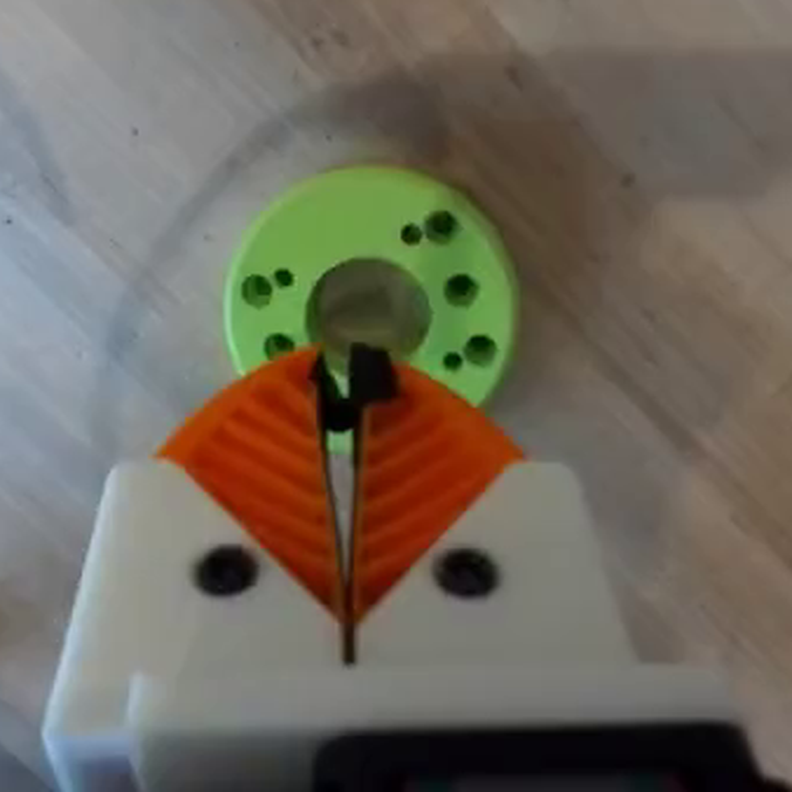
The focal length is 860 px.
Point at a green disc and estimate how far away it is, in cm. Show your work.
Position in the image: (371, 263)
Endpoints: (234, 258), (515, 297)
Span in pixels = √((515 − 234)² + (297 − 258)²) = 284 px
Real span ≈ 8.8 cm
Depth = focal length × real span ÷ span in pixels = 860 × 8.8 ÷ 284 = 26.6 cm
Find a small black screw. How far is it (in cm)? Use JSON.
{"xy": [226, 572], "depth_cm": 14.1}
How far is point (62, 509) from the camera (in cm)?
31.2
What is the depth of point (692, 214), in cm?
27.3
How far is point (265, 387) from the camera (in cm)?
17.9
